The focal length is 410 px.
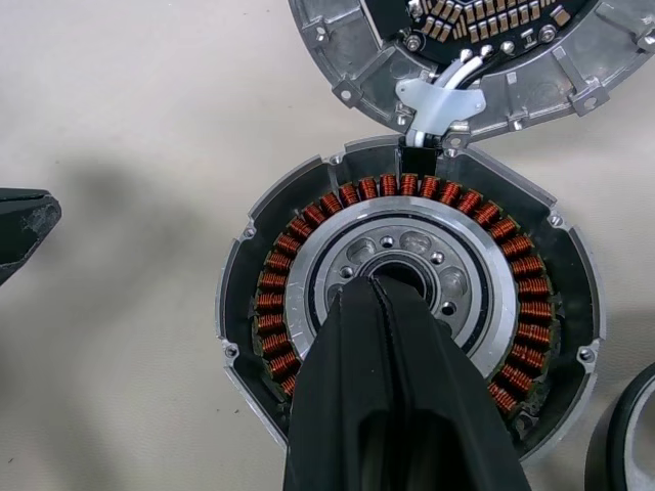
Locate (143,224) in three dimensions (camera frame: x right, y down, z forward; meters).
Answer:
(-0.073, -0.010, 0.161)

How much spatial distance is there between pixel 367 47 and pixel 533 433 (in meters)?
0.102

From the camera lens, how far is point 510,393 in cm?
9.5

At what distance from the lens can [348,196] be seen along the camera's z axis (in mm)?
121

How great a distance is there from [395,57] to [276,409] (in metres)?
0.095

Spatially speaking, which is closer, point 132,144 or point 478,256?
point 478,256

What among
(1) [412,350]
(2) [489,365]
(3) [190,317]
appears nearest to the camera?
(1) [412,350]

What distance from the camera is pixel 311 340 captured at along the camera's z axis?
10.3 cm

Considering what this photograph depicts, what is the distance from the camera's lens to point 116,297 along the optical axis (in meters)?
0.150

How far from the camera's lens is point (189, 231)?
0.157 metres

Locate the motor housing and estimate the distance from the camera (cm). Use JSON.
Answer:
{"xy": [471, 288], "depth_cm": 10.2}

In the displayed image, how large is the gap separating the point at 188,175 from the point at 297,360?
0.102m

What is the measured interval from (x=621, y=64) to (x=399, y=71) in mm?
53

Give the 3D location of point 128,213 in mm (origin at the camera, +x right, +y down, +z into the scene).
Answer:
(-81, -15, 165)

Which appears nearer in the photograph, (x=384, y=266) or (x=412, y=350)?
(x=412, y=350)

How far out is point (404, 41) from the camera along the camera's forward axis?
10.4 centimetres

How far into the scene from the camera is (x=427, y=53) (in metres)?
0.106

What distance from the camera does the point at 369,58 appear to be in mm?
106
